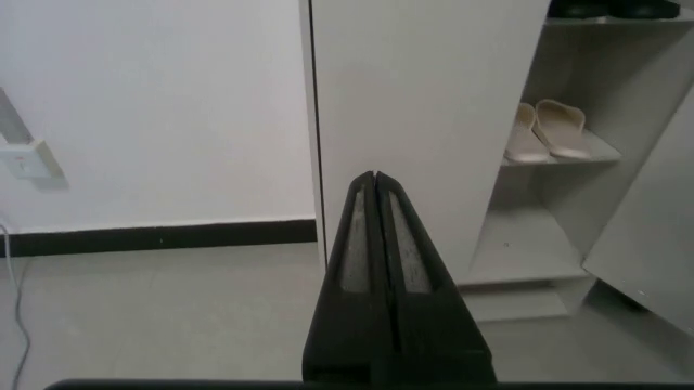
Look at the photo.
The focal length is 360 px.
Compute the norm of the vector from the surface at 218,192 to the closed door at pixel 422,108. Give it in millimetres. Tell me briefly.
approx 494 millimeters
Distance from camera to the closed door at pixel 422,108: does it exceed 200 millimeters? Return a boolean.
true
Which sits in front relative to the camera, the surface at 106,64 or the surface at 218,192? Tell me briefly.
The surface at 106,64 is closest.
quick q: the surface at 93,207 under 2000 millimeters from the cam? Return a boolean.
true
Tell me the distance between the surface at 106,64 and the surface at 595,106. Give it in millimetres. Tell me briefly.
Around 788 millimeters, point to point.
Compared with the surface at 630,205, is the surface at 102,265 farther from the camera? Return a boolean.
true
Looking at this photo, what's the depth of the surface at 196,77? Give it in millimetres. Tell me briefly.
About 589 millimeters from the camera.
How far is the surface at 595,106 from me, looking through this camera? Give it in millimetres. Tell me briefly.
It's roughly 567 millimeters from the lens.
